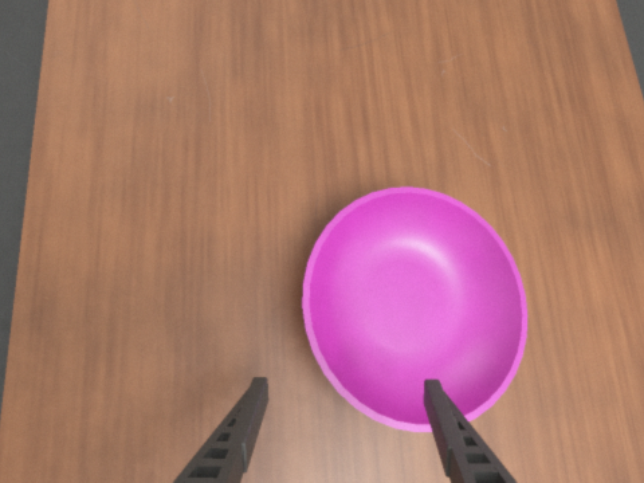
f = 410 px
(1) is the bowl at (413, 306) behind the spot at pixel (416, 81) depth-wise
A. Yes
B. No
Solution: B
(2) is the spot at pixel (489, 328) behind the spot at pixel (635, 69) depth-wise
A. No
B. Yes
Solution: A
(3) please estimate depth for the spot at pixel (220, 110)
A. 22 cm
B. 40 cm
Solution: A
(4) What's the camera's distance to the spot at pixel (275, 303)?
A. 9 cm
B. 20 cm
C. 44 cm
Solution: B
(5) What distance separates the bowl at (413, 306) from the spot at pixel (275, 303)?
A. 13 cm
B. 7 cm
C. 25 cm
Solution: B
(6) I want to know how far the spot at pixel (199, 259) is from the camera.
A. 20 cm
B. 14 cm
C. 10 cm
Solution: A
